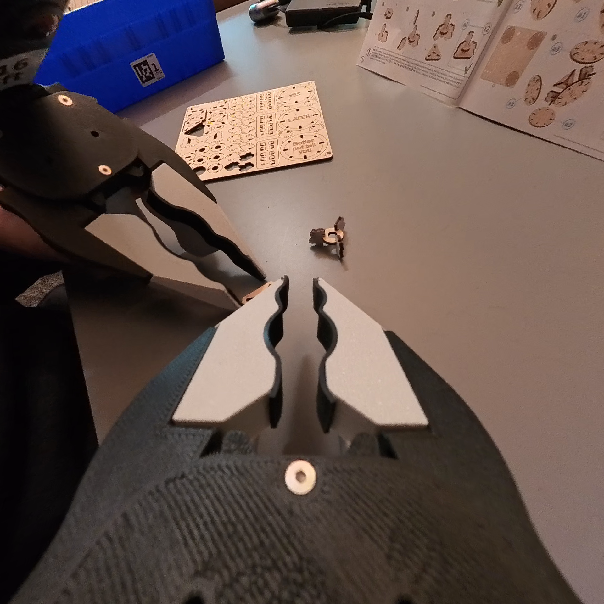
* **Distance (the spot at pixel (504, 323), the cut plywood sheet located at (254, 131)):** 330 mm
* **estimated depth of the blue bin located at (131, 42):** 356 mm
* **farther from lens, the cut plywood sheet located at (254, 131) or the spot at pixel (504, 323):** The cut plywood sheet located at (254, 131)
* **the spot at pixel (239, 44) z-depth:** 470 mm
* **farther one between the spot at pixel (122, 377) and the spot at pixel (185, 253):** The spot at pixel (185, 253)
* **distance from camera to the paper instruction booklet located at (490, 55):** 250 mm
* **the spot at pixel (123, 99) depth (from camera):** 392 mm
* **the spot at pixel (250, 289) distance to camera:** 204 mm
